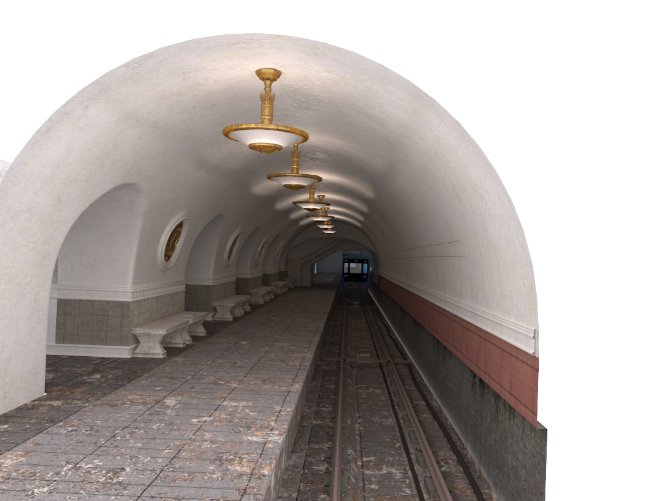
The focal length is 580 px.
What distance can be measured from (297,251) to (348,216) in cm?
845

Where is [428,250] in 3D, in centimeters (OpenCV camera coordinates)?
(200, -1, 1222)

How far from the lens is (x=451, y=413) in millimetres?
10430

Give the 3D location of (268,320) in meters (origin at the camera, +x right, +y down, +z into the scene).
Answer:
(-1.87, 2.00, 16.46)

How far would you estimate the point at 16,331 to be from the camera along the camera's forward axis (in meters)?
6.59

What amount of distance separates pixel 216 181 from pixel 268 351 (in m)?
3.63

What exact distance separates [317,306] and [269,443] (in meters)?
15.9

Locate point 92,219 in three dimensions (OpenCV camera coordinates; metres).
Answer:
(-4.05, -0.52, 9.73)

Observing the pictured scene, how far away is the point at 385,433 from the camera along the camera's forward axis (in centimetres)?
998

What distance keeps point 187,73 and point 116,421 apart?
12.8ft

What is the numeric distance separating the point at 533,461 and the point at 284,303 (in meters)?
17.4

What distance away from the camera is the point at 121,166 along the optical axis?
307 inches

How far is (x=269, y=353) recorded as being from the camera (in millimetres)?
10973

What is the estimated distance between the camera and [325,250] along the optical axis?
36.2 metres

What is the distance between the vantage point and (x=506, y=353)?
21.8 ft

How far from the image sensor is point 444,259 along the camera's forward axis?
10.5 m

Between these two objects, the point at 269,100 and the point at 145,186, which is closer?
the point at 269,100

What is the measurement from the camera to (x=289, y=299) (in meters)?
24.6

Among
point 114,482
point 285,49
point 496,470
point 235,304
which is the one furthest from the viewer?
point 235,304

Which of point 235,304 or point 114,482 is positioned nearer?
point 114,482

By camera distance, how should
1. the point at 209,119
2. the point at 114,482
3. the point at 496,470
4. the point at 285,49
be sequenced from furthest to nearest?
the point at 209,119, the point at 496,470, the point at 285,49, the point at 114,482

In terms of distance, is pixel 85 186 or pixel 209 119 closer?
pixel 85 186

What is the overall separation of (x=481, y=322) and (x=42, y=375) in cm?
570
